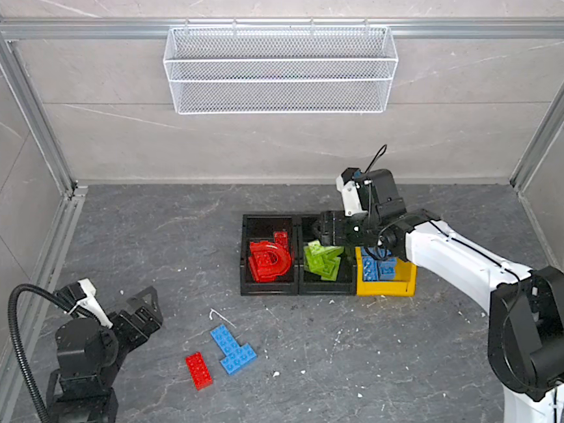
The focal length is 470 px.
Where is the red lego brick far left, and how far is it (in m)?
(200, 372), 0.894 m
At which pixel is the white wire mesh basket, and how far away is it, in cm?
(334, 74), 90.3 cm
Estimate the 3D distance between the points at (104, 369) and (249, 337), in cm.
34.0
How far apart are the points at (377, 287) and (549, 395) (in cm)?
45.6
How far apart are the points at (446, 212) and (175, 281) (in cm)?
67.8
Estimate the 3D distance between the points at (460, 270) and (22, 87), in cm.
94.0
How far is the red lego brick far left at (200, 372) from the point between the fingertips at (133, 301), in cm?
18.6
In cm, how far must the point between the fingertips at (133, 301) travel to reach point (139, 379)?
16.9
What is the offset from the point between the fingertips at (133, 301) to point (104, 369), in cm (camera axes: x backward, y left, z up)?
16.4, -0.6, -7.1
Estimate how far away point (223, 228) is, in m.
1.141
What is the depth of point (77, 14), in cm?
92.8
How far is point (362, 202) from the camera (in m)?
0.799
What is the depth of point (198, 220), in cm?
115.7
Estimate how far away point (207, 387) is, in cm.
88.9
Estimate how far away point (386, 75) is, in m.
0.903
